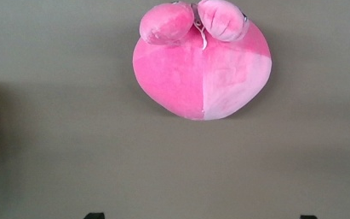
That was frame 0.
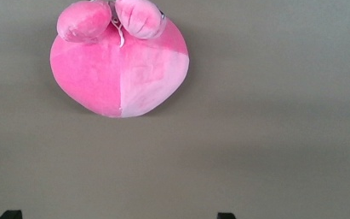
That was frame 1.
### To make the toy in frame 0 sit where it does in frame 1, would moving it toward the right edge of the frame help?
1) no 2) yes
1

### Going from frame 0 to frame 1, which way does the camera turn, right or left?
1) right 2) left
1

